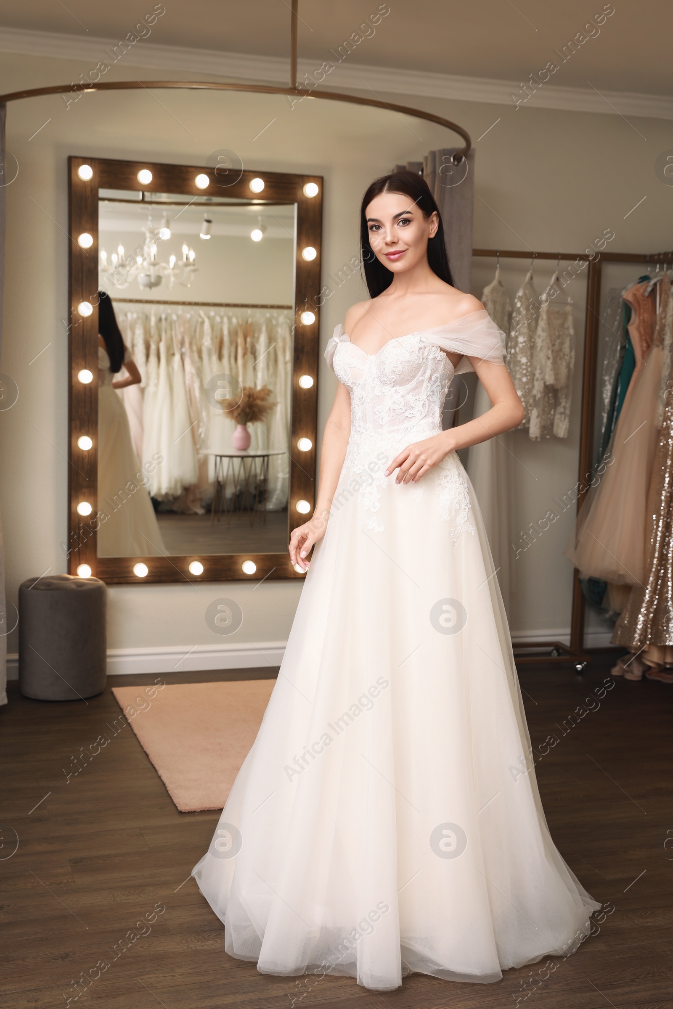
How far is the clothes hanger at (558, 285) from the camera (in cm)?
450.0
